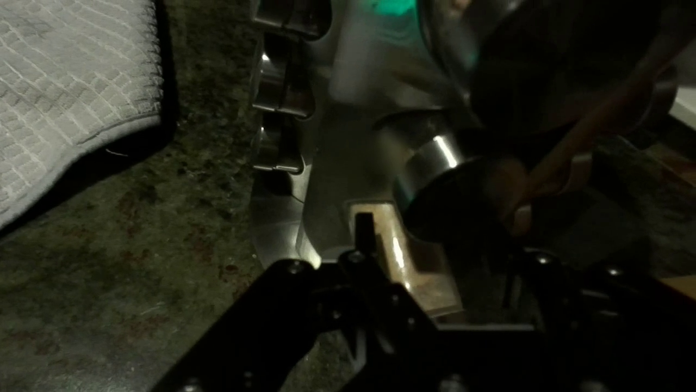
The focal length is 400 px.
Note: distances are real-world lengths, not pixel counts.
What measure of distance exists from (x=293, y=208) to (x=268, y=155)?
5.4 centimetres

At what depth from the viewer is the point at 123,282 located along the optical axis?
0.275 metres

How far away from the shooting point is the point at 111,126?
0.302 meters

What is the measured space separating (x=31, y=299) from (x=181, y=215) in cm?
10.5

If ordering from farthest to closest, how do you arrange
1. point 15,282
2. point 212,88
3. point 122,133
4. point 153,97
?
1. point 212,88
2. point 153,97
3. point 122,133
4. point 15,282

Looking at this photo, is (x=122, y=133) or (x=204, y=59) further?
(x=204, y=59)

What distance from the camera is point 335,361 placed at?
0.906 feet

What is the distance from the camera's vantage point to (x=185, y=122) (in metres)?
0.361

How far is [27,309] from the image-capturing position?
0.835 ft

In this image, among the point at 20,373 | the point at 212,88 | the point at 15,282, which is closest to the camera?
the point at 20,373

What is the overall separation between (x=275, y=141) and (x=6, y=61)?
0.270 m

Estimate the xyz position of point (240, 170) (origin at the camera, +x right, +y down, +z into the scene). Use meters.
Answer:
(-0.095, -0.023, 0.345)

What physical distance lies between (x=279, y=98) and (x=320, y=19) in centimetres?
5.0

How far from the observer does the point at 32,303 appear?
0.843 feet

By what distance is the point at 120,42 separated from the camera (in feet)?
1.167

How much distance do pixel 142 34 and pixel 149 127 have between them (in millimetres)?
101

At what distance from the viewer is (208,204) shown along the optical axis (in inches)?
12.64

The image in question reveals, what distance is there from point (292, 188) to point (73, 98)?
0.196 meters

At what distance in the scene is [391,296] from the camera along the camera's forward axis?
0.330 ft

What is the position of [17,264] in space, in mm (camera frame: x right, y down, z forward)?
(-223, 45, 267)

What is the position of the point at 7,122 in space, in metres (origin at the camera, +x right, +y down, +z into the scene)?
(-0.274, -0.060, 0.318)

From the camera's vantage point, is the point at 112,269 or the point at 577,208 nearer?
the point at 112,269

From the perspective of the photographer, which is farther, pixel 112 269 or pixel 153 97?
pixel 153 97
